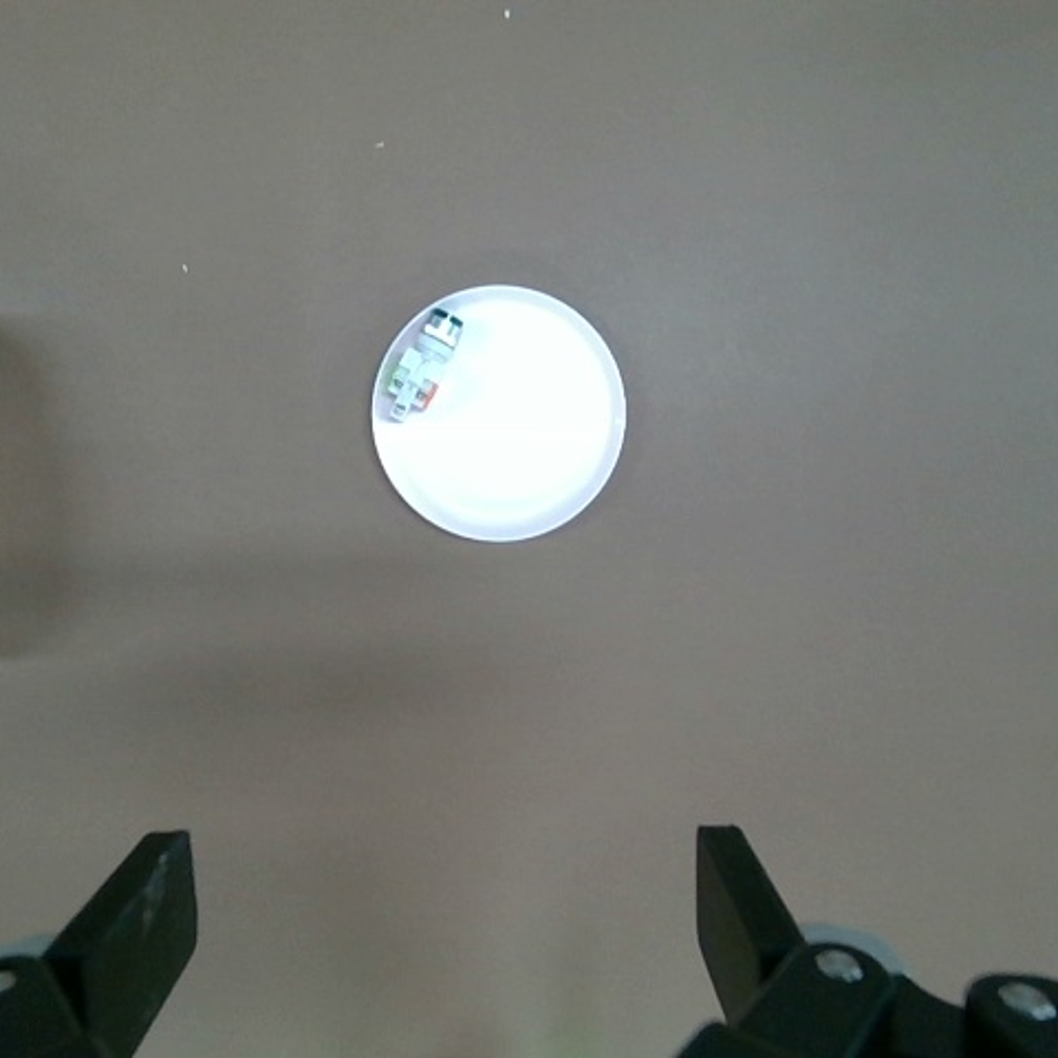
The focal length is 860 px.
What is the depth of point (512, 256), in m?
0.624
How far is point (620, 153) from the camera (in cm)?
61.7
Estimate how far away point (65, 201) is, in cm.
61.3
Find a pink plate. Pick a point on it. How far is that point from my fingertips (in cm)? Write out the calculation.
Where the fingertips would meet: pixel (445, 843), depth ≈ 16.4 cm
Pink plate: pixel (541, 441), depth ≈ 63.6 cm
Forward = object depth - fingertip depth = 63.6 - 16.4 = 47.2 cm
Right of the fingertips ≈ 4.0 cm
Down from the fingertips ≈ -12.7 cm
Distance = √(forward² + right² + down²) = √(47.2² + 4.0² + (-12.7)²) = 49.0 cm
